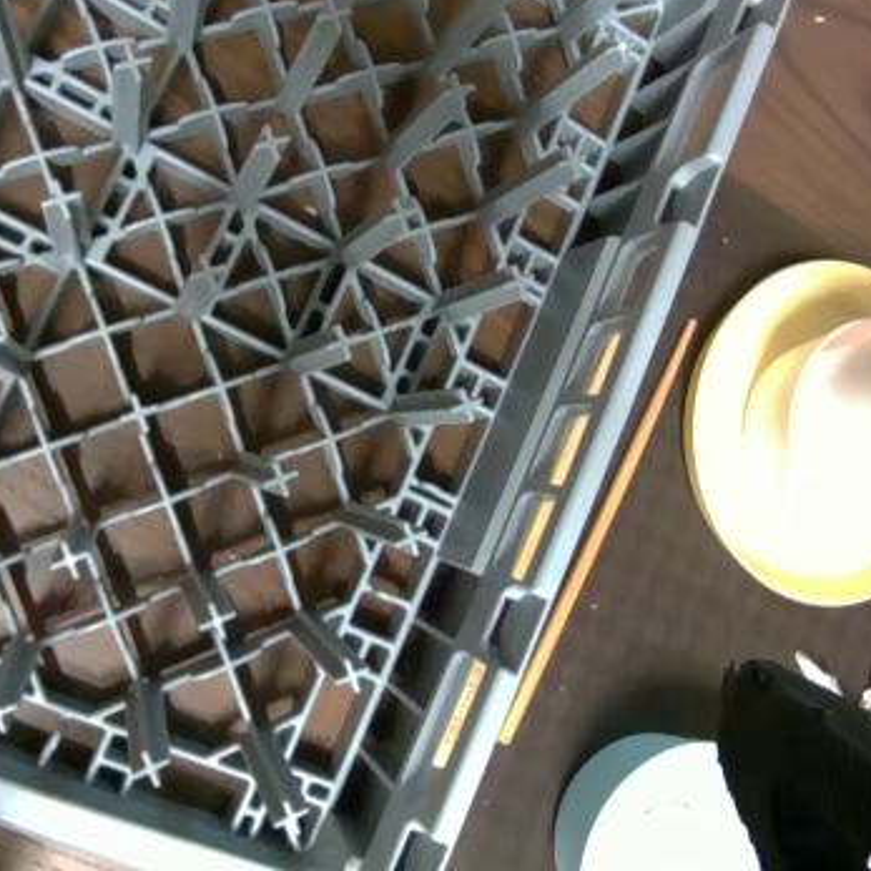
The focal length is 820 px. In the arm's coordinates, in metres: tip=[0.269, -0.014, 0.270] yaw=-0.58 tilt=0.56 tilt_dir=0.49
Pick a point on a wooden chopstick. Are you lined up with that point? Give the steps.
Wooden chopstick: at (676, 360)
Where the gripper would land: (161, 513)
Offset right in the image ≈ 0.264 m
Offset up in the image ≈ 0.077 m
Image right, in the arm's axes = (cos(yaw), sin(yaw)) = (cos(-0.58), sin(-0.58)) = (0.836, -0.548)
Image up, in the arm's axes = (-sin(yaw), cos(yaw)) = (0.548, 0.836)
Move = offset right × image right + offset up × image up = 0.264 × (0.836, -0.548) + 0.077 × (0.548, 0.836) = (0.263, -0.080) m
Goal = tip + move = (0.269, -0.014) + (0.263, -0.080) = (0.532, -0.094) m
Distance to move = √(0.263² + (-0.080)²) = 0.275 m
Lined up (within 0.02 m)? 0.275 ≥ 0.02, so no
